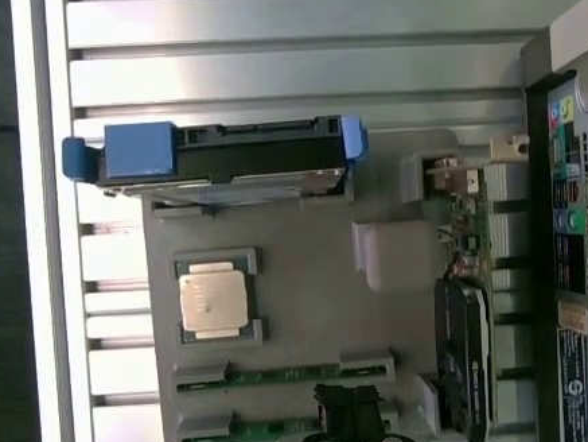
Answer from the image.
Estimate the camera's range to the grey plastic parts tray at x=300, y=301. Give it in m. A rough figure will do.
~0.36 m

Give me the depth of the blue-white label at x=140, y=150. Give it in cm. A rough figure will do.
~21 cm

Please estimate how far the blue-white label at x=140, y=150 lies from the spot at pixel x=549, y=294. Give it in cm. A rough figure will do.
~28 cm

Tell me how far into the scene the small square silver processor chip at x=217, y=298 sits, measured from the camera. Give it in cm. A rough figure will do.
~35 cm

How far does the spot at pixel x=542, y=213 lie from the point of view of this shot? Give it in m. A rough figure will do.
~0.35 m

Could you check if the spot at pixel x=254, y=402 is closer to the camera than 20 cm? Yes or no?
no

